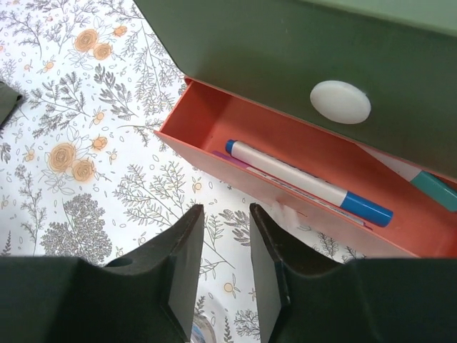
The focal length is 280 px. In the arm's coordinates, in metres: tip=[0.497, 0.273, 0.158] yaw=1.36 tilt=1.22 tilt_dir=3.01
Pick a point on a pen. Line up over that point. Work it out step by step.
Pen: at (333, 194)
Spot straight below the gripper: (256, 239)
Gap right in the picture ≈ 0.063 m
Gap up in the picture ≈ 0.018 m
Picture right, in the arm's axes = (cos(yaw), sin(yaw)) = (cos(1.36), sin(1.36)) = (0.209, 0.978)
Picture up, in the arm's axes = (-sin(yaw), cos(yaw)) = (-0.978, 0.209)
Move = gap right × picture right + gap up × picture up = 0.063 × (0.209, 0.978) + 0.018 × (-0.978, 0.209) = (-0.004, 0.065) m
Target = tip + move = (0.497, 0.273) + (-0.004, 0.065) = (0.493, 0.338) m
Distance to move = √((-0.004)² + 0.065²) = 0.065 m
Already lined up (within 0.02 m)? 0.065 ≥ 0.02, so no
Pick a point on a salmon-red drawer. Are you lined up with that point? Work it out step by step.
Salmon-red drawer: at (208, 117)
Spot straight below the gripper: (256, 239)
Gap right in the picture ≈ -0.022 m
Gap up in the picture ≈ 0.079 m
Picture right, in the arm's axes = (cos(yaw), sin(yaw)) = (cos(1.36), sin(1.36)) = (0.209, 0.978)
Picture up, in the arm's axes = (-sin(yaw), cos(yaw)) = (-0.978, 0.209)
Move = gap right × picture right + gap up × picture up = -0.022 × (0.209, 0.978) + 0.079 × (-0.978, 0.209) = (-0.082, -0.005) m
Target = tip + move = (0.497, 0.273) + (-0.082, -0.005) = (0.415, 0.268) m
Distance to move = √((-0.082)² + (-0.005)²) = 0.082 m
Lined up (within 0.02 m)? 0.082 ≥ 0.02, so no
